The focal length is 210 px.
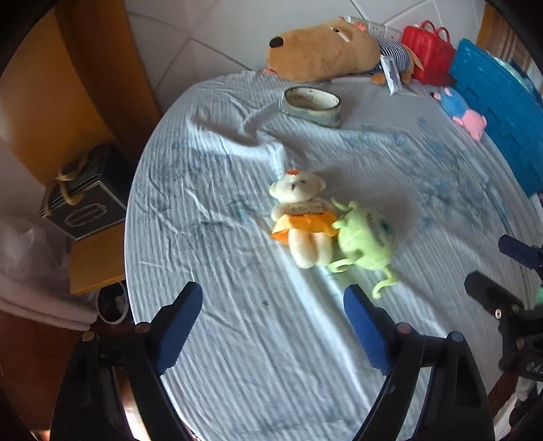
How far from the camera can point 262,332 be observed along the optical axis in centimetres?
19.4

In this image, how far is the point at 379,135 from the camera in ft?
1.014

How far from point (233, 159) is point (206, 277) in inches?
6.69

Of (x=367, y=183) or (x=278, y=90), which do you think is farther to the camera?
(x=278, y=90)

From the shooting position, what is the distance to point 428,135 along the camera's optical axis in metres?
0.334

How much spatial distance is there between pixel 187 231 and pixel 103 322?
0.911 m

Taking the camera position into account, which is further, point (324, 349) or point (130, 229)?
point (130, 229)

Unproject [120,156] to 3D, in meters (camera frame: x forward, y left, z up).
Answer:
(0.394, 0.371, 0.182)

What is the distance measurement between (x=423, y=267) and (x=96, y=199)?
0.626 m

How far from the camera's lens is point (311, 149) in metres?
0.296

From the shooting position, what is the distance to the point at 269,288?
21.3 centimetres

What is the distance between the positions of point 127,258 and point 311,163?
0.936 ft

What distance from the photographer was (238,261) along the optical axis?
22.7cm

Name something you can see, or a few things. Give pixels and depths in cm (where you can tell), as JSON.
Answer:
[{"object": "big brown plush dog", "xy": [322, 51]}, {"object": "green one-eyed monster plush", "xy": [368, 237], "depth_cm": 17.9}, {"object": "round blue-clothed table", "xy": [238, 356], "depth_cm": 18.3}, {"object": "ceramic cup", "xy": [312, 105]}, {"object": "orange skirt", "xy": [300, 217], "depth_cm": 20.8}, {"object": "black box", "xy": [81, 200]}]

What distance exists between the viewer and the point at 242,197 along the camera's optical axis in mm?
260

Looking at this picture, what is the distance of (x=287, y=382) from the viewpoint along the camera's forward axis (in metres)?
0.171

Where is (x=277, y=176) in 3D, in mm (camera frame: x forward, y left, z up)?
(271, -9, 70)

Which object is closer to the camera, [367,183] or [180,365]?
[180,365]
